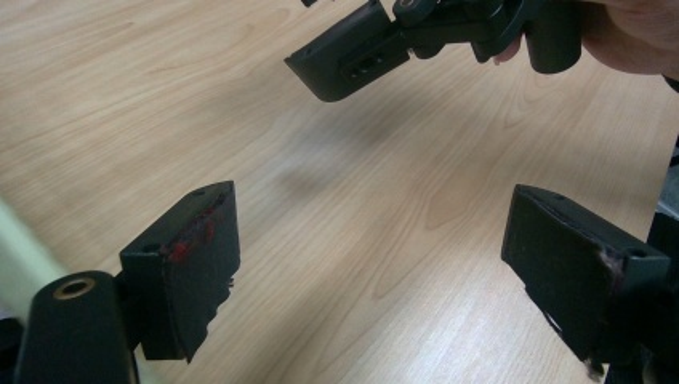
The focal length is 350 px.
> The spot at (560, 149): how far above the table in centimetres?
0.0 cm
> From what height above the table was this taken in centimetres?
19.2 cm
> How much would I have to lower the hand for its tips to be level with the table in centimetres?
9.4 cm
